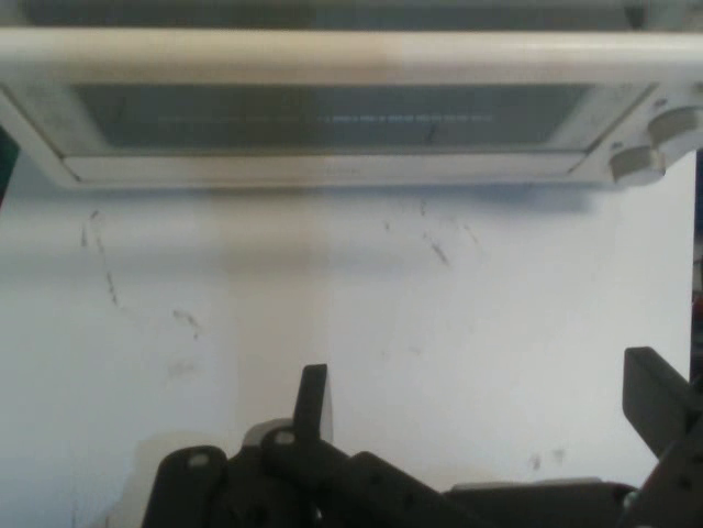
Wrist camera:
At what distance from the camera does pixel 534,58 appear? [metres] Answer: Roughly 0.295 m.
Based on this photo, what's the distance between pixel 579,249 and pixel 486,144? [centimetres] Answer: Looks like 14.6 cm.
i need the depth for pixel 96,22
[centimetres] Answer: I'd estimate 32.9 cm.
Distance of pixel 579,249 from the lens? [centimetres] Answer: Somewhere near 58.7 cm.
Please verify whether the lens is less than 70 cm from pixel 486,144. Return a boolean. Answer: True
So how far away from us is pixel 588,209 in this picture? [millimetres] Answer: Maybe 597 mm.
